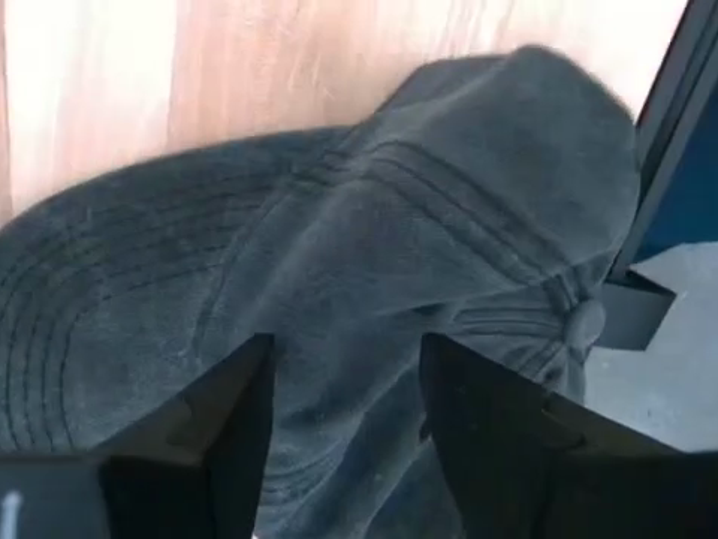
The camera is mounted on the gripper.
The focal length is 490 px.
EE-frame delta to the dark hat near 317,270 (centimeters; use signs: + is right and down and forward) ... (-0.7, -1.1, 2.9)
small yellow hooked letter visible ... N
